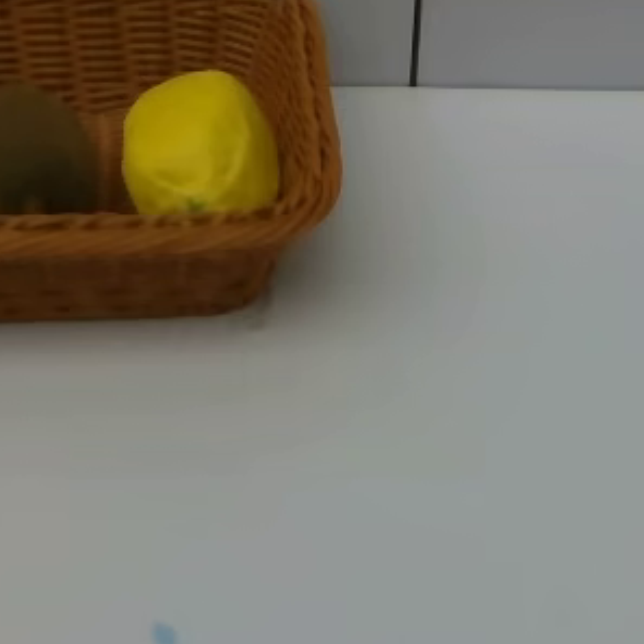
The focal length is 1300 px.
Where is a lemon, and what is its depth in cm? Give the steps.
Position in the image: (200, 142)
Endpoints: (125, 144), (275, 139)
Apparent size = √((275 − 125)² + (144 − 139)²) = 150 px
Physical size ≈ 5.5 cm
Depth = focal length × physical size / apparent size = 1300 × 5.5 / 150 = 47.7 cm
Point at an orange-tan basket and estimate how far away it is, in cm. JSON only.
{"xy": [89, 35], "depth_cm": 54.7}
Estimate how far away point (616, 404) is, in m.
0.47
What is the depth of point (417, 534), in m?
0.43
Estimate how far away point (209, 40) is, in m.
0.55
